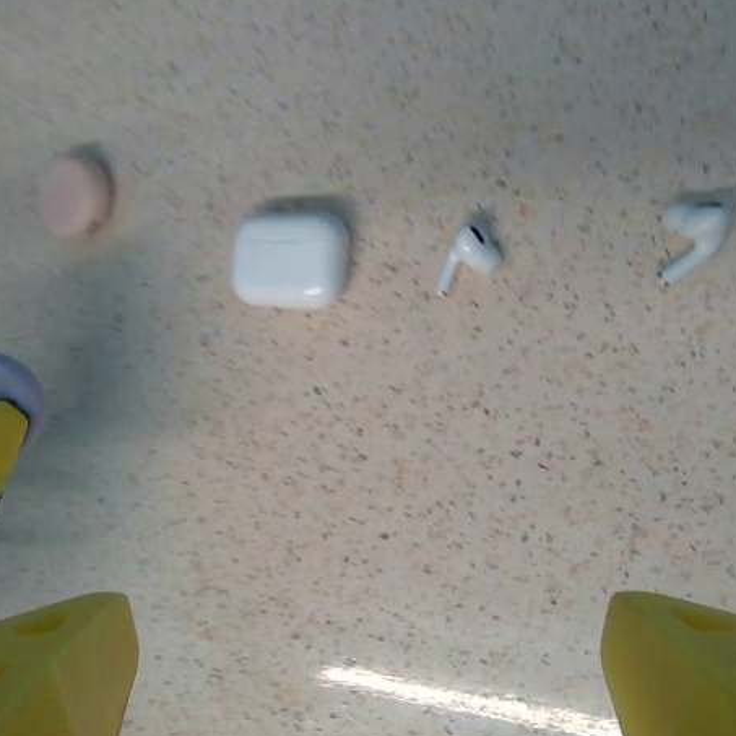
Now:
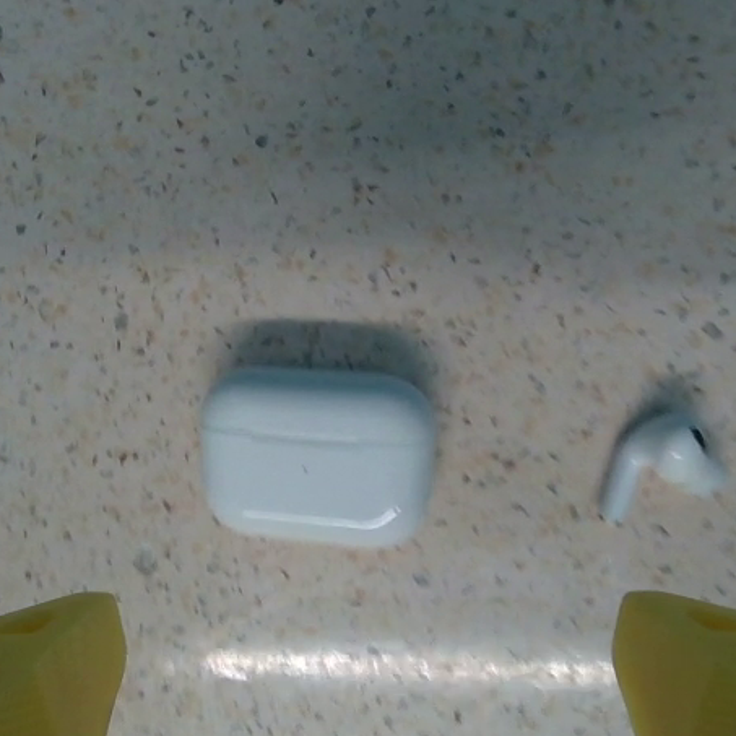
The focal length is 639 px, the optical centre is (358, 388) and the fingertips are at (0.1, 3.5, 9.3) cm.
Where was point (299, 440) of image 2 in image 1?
[274, 242]
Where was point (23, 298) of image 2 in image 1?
[166, 196]
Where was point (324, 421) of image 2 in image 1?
[286, 231]
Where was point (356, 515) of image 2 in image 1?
[298, 286]
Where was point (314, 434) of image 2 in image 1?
[281, 238]
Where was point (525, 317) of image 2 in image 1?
[404, 185]
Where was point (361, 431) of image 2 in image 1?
[302, 233]
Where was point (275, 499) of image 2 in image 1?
[261, 277]
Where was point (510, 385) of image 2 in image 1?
[395, 223]
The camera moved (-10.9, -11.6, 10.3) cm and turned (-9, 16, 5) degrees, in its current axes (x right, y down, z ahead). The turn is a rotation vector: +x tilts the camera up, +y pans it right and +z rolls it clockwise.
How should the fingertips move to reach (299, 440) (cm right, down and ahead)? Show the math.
In image 1: (274, 242)
Lens distortion: small
With the camera's turn undone = (274, 242) rotated by (9, -16, -5) degrees = (51, 131)
Shift in y = 131 - 440 = -309 px
Pixels from centre = 131 - 388 = -257 px
Depth = (focal length * move down - pixels from centre * move ahead) / shift = (639 * (-11.6) - (-257) * 10.3) / (-309) = (-7412.4 - (-2647.1)) / (-309) = -4765.3 / (-309) = 15.4 cm
Right of the camera = (x - centre x) * depth / focal length = (299 - 358) * 15.4 / 639 = -1.4 cm
Down from the camera = (y - centre y) * depth / focal length = (440 - 388) * 15.4 / 639 = 1.3 cm
Offset = (right, down, depth) - fingertips = (-1.4, 1.3, 15.4) - (0.1, 3.5, 9.3) = (-1.5, -2.2, 6.1) cm
Between the fingers? no
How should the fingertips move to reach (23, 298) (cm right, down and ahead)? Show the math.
In image 1: (166, 196)
Lens distortion: small
With the camera's turn undone = (166, 196) rotated by (9, -16, -5) degrees = (-101, 72)
Shift in y = 72 - 298 = -226 px
Pixels from centre = 72 - 388 = -316 px
Depth = (focal length * move down - pixels from centre * move ahead) / shift = (639 * (-11.6) - (-316) * 10.3) / (-226) = (-7412.4 - (-3254.8)) / (-226) = -4157.6 / (-226) = 18.4 cm
Right of the camera = (x - centre x) * depth / focal length = (23 - 358) * 18.4 / 639 = -9.6 cm
Down from the camera = (y - centre y) * depth / focal length = (298 - 388) * 18.4 / 639 = -2.6 cm
Offset = (right, down, depth) - fingertips = (-9.6, -2.6, 18.4) - (0.1, 3.5, 9.3) = (-9.7, -6.1, 9.1) cm
Between the fingers? no
